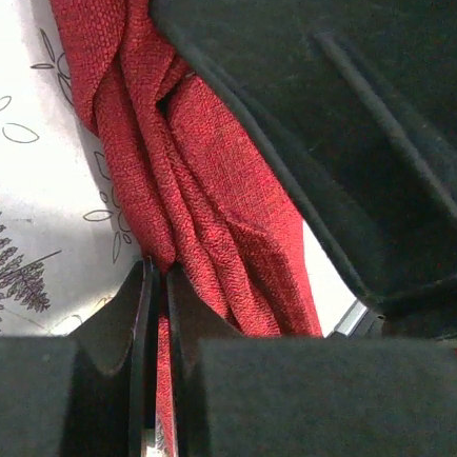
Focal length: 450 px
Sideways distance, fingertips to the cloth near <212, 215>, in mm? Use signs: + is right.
16
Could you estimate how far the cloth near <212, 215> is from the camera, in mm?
135
